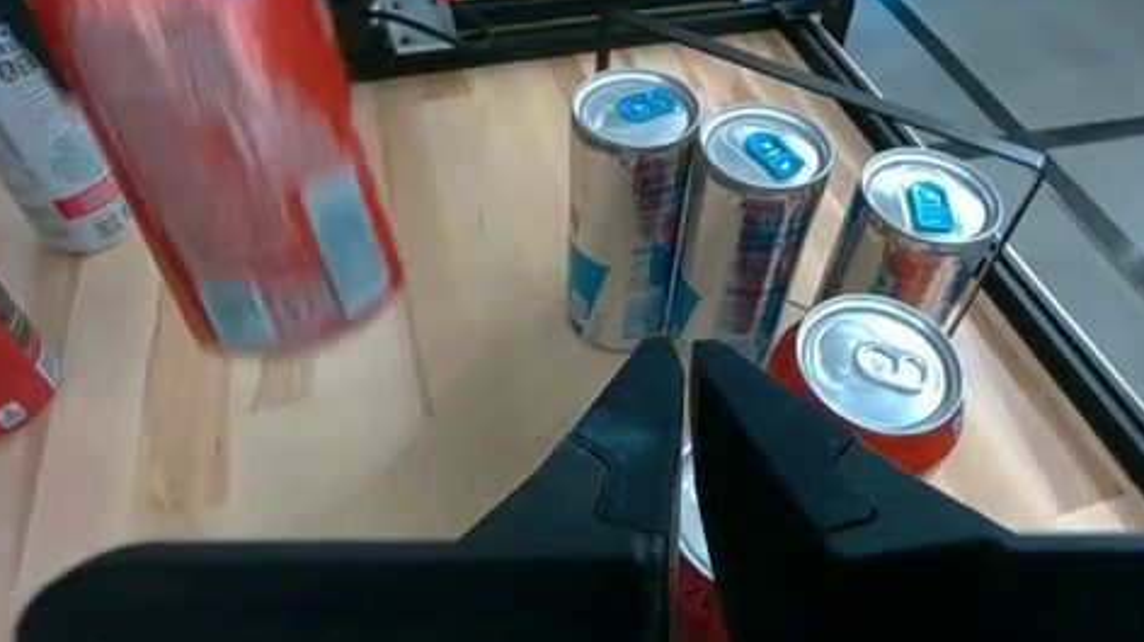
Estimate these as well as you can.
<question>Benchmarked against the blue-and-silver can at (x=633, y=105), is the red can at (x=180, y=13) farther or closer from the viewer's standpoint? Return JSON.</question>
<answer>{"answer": "closer"}</answer>
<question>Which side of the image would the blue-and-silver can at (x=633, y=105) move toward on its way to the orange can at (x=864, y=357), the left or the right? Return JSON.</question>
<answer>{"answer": "right"}</answer>
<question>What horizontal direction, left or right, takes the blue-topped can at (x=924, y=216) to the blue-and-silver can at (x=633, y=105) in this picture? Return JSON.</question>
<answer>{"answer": "left"}</answer>
